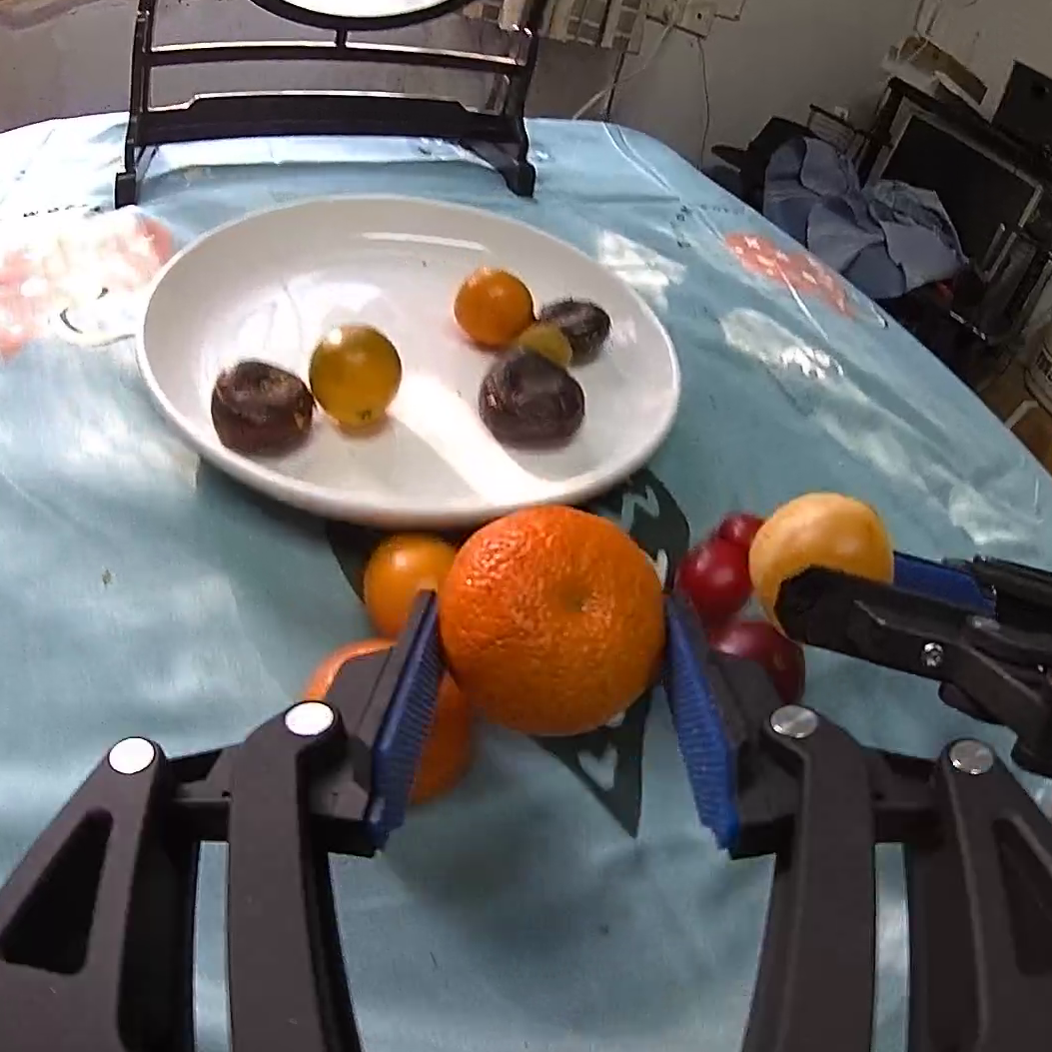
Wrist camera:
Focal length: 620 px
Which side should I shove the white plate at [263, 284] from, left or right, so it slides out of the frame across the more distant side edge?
left
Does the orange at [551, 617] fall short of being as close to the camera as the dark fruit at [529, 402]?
no
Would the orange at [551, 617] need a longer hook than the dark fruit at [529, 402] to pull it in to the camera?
no
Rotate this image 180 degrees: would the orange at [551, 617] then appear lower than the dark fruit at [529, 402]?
no
